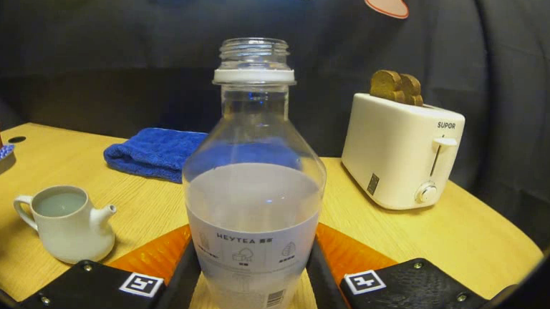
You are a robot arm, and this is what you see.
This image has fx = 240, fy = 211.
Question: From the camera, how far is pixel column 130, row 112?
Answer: 40.2 cm

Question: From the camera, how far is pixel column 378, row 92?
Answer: 33.7 cm

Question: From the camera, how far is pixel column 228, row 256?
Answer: 9.0 cm

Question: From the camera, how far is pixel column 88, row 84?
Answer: 35.2 cm

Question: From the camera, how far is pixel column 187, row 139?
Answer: 39.8 cm

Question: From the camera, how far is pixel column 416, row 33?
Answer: 41.6 cm

